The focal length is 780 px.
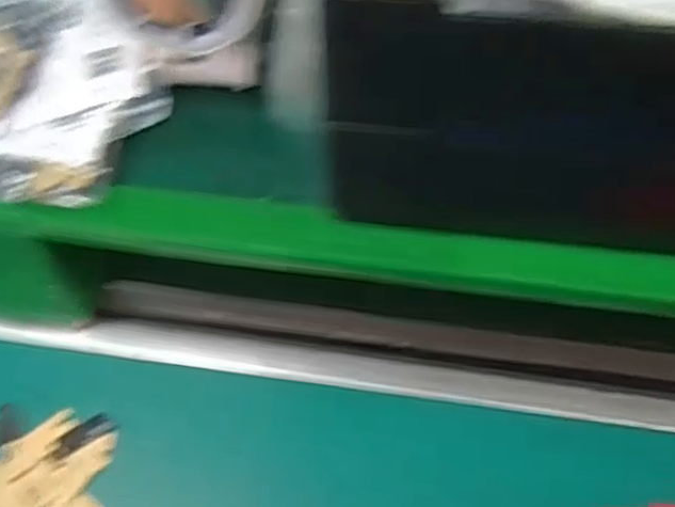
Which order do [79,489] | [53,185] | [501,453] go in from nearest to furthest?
[53,185] → [79,489] → [501,453]

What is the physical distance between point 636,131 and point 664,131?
11mm

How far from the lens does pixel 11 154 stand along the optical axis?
0.321 meters

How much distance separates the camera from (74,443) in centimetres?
37.3

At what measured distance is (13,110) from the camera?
12.99 inches

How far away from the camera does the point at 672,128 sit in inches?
12.83

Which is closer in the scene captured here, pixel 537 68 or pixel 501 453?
pixel 537 68

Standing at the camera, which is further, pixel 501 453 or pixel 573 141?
pixel 501 453

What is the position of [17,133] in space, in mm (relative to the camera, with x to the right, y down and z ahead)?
(-137, -51, 325)

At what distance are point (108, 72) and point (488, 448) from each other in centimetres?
39.9

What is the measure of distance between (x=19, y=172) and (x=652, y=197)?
0.263m

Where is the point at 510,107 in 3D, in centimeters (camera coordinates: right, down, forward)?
(7.4, -6.4, 34.5)

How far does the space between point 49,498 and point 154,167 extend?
16.0cm

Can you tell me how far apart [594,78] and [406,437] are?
1.158 feet

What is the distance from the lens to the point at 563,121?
34.1 cm

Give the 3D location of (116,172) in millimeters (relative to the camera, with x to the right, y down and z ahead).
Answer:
(-93, -34, 321)

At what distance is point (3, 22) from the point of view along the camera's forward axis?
356 mm

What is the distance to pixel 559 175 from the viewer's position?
1.134 feet

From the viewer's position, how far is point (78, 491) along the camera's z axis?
35.8cm

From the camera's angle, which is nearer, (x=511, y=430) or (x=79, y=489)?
(x=79, y=489)

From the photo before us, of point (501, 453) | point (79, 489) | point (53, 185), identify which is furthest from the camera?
point (501, 453)

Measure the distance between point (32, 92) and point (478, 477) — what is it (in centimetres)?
41.6

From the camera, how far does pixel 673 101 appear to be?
1.062 ft
